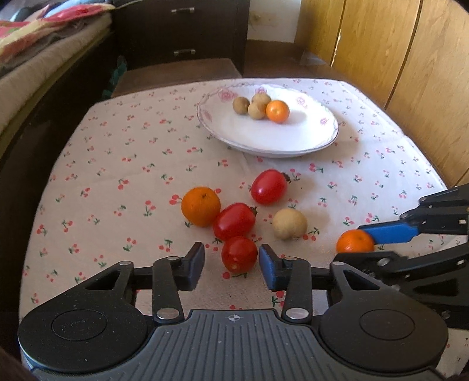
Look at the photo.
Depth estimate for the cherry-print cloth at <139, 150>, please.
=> 0.253m.
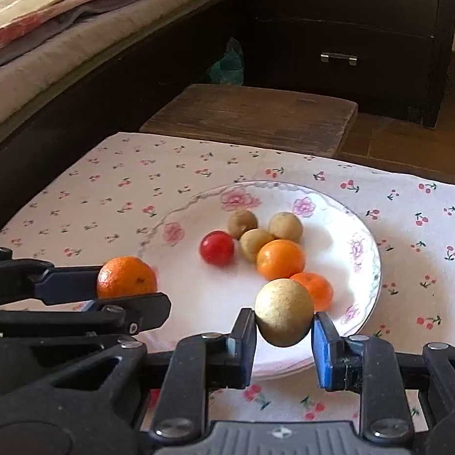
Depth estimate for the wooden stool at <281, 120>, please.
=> 0.463m.
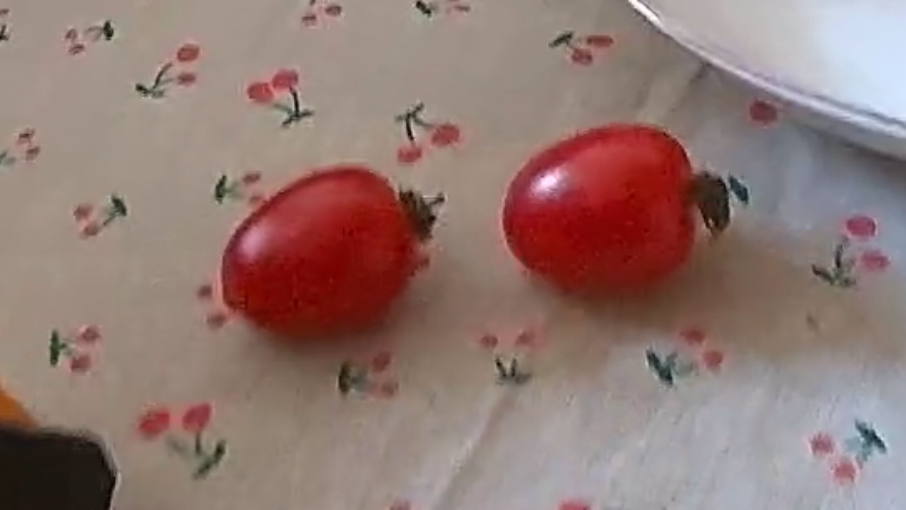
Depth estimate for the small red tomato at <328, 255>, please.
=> 0.214m.
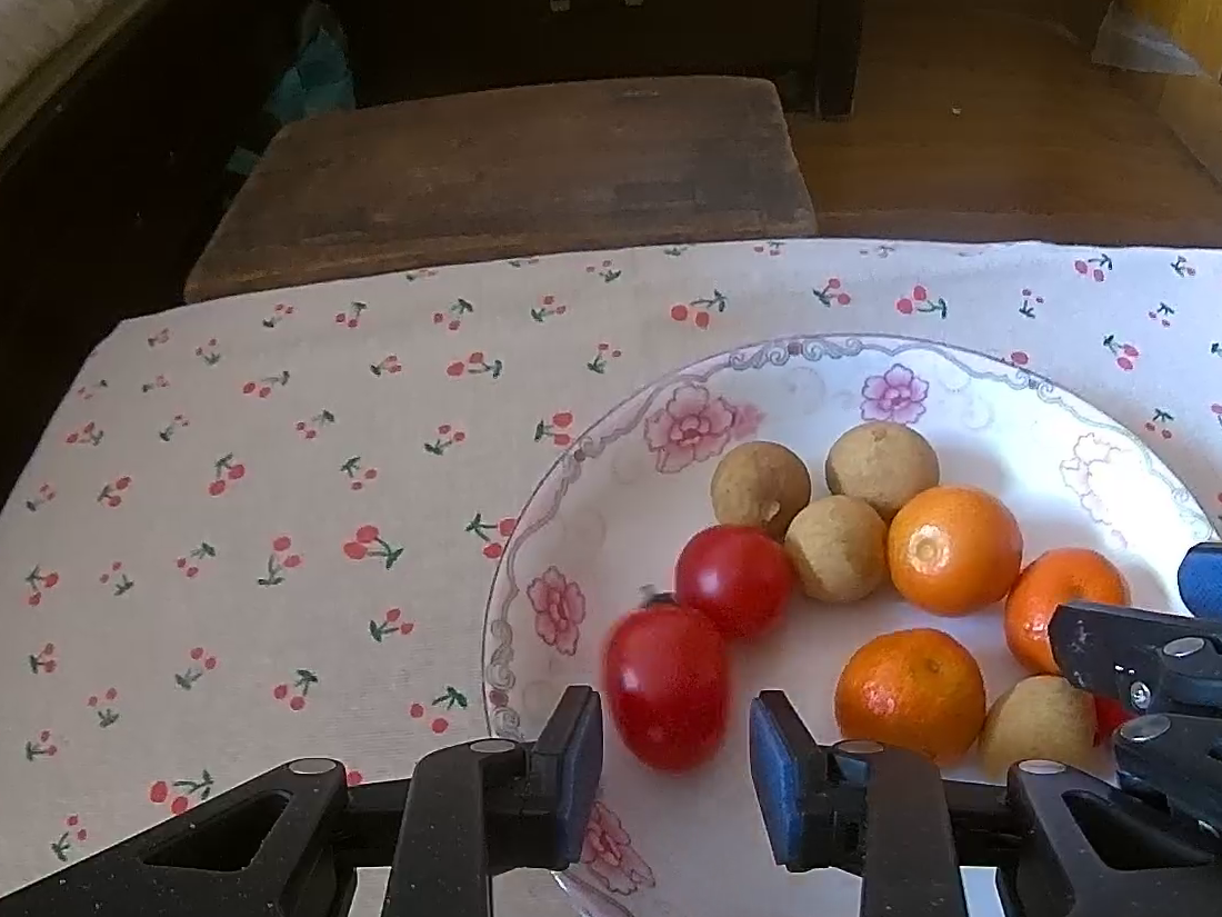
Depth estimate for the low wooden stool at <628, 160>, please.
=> 0.348m.
